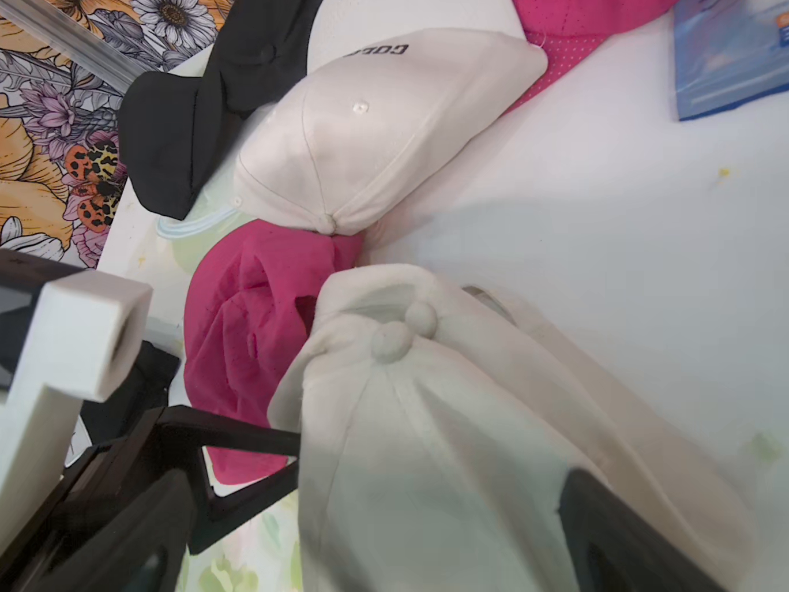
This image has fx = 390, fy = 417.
The cream-white cap near x=380, y=116 lies at roughly 219 mm from the camera.
The gripper's vertical error to the cream-white cap near x=380, y=116, expressed in its own frame, is 59 mm up.
